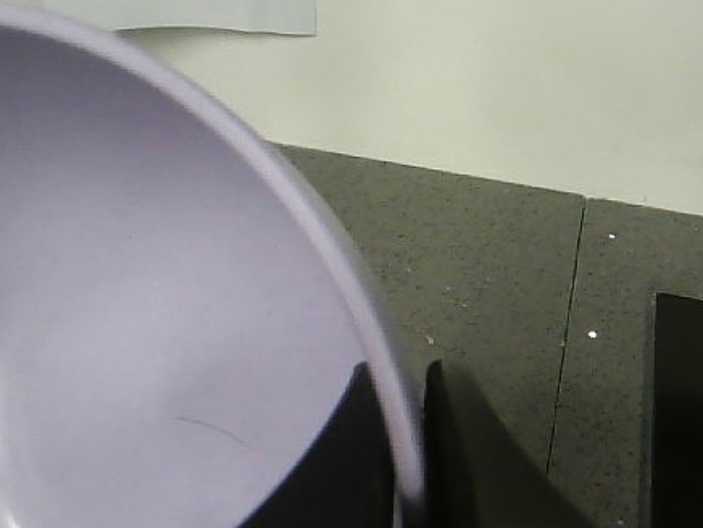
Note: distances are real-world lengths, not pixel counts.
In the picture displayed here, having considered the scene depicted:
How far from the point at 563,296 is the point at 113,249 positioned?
0.470m

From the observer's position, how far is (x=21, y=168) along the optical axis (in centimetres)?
15.0

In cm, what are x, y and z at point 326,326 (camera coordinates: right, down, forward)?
(-0.4, 1.1, 14.2)

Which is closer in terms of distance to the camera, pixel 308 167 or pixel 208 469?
pixel 208 469

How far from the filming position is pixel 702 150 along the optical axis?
0.602 metres

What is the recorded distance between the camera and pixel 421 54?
24.37 inches

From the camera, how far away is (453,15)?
1.928 ft

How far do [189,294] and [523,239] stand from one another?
500mm

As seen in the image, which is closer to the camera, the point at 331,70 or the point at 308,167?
the point at 331,70

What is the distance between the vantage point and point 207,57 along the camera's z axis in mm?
688

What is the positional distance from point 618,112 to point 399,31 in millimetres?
180

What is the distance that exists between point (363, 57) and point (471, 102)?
0.094 metres

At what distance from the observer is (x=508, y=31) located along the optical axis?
583 millimetres

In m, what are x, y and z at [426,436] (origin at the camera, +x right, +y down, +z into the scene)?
(0.010, 0.023, 0.106)

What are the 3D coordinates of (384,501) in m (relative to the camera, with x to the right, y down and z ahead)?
(0.004, 0.024, 0.083)

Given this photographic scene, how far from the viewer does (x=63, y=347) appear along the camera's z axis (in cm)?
16.8

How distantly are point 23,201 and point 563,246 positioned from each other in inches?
20.40

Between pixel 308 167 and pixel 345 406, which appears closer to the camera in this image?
pixel 345 406

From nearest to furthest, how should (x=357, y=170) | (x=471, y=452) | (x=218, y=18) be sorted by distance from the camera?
1. (x=471, y=452)
2. (x=218, y=18)
3. (x=357, y=170)

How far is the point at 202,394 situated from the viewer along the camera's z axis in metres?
0.157

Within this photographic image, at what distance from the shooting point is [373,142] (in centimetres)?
69.6

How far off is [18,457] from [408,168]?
1.811ft

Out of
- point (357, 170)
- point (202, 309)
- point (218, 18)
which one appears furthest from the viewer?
point (357, 170)
